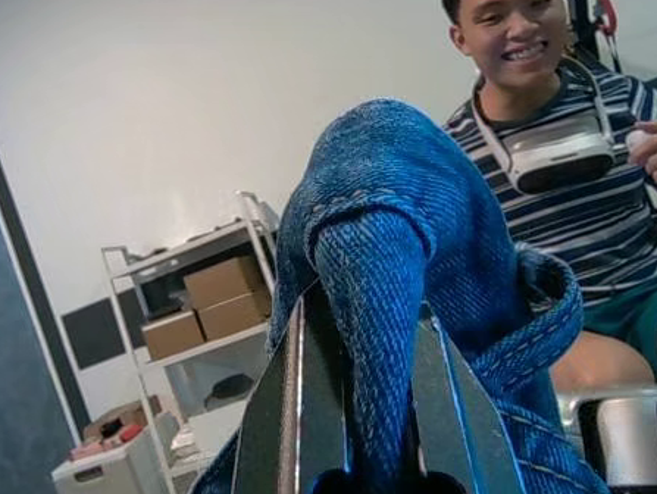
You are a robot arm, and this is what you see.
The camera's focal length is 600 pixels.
Query: Is point (349, 155) more remote from the camera than point (541, 233)?
Result: Nope.
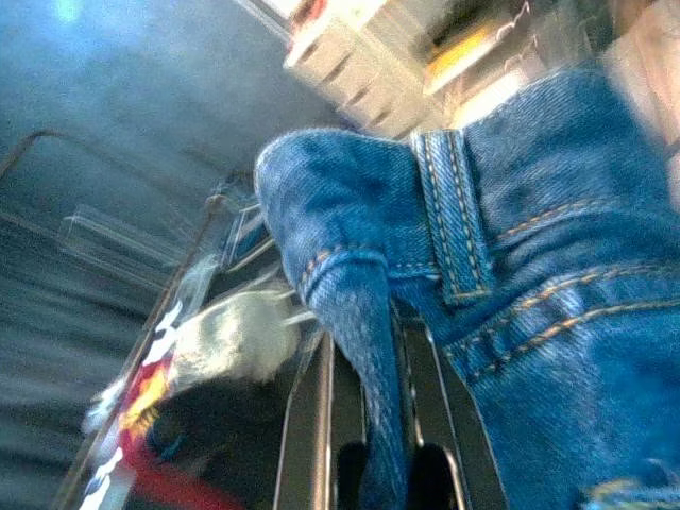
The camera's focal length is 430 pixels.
Query: Is point (400, 169) more remote from the camera than point (408, 408)?
Result: Yep.
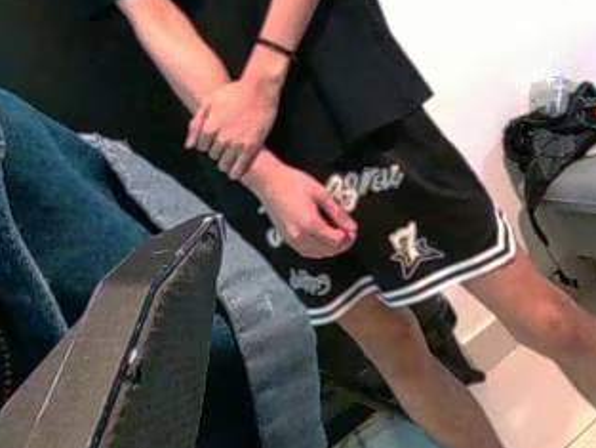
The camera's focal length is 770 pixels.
Query: Is point (566, 92) more remote from the camera than point (408, 353)?
Result: Yep.
